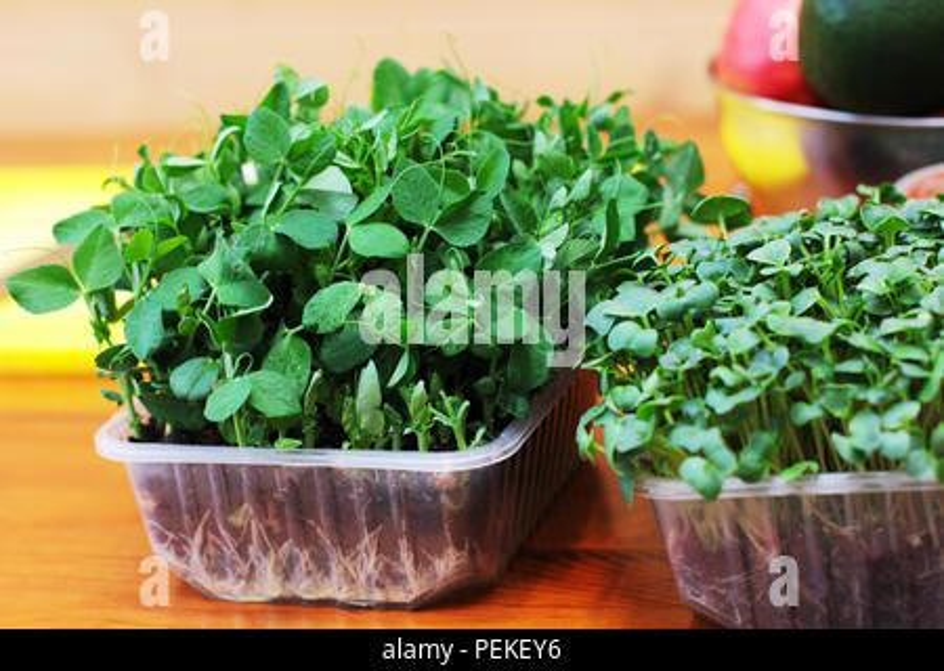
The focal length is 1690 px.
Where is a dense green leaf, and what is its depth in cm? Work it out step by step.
Position in the image: (97, 261)
Edge pixels: (95, 290), (101, 227)
Apparent span = √((101 − 95)² + (290 − 227)²) = 63 px
Actual span ≈ 1.9 cm
Depth = focal length × actual span / apparent span = 1690 × 1.9 / 63 = 51.0 cm
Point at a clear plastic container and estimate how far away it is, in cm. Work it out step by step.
Position in the image: (353, 510)
Edge pixels: (147, 527), (559, 489)
Apparent span = √((559 − 147)² + (527 − 489)²) = 414 px
Actual span ≈ 12.4 cm
Depth = focal length × actual span / apparent span = 1690 × 12.4 / 414 = 50.6 cm
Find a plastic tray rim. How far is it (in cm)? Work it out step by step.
Position in the image: (359, 460)
Edge pixels: (103, 456), (540, 422)
Apparent span = √((540 − 103)² + (456 − 422)²) = 438 px
Actual span ≈ 13.1 cm
Depth = focal length × actual span / apparent span = 1690 × 13.1 / 438 = 50.5 cm
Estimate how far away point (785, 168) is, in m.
0.659
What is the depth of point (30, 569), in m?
0.547
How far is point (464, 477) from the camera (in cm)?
49.3
